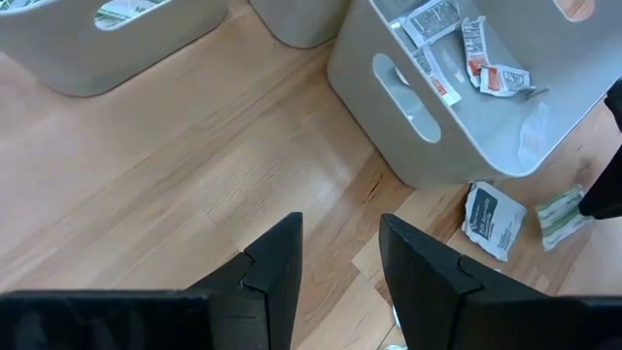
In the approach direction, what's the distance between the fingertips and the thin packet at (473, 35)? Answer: 0.204 m
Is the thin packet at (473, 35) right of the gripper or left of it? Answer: right
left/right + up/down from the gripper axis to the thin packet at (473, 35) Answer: right by 0.130 m and up by 0.079 m
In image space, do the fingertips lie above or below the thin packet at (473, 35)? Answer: below
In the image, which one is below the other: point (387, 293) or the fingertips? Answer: point (387, 293)
